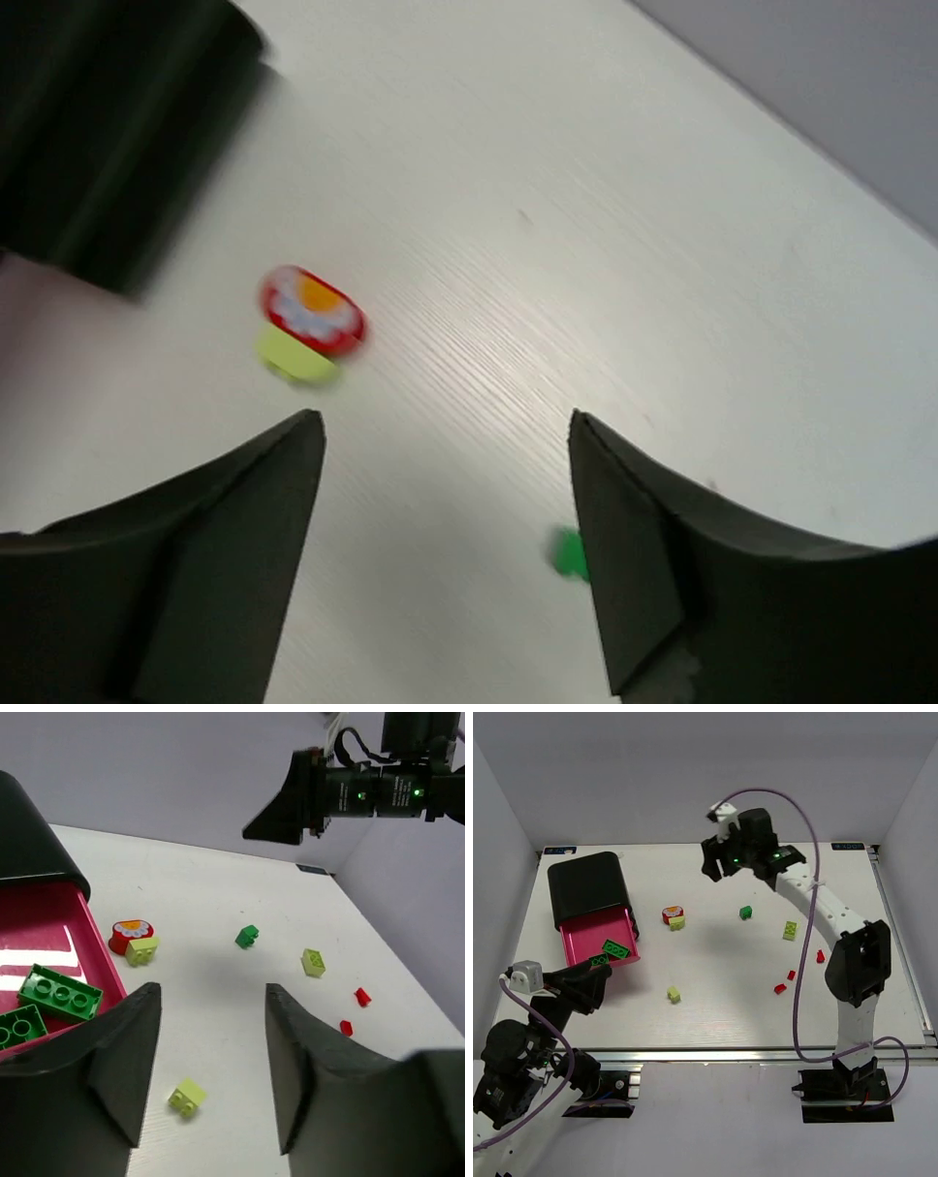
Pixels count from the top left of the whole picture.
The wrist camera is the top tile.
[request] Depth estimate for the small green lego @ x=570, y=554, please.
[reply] Around 13.2 inches
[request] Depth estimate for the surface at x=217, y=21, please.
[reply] Around 13.5 inches
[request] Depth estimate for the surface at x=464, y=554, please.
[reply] Around 13.9 inches
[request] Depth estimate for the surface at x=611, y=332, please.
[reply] Around 14.5 inches
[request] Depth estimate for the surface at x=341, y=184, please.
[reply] Around 15.5 inches
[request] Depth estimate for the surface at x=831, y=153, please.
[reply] Around 14.6 inches
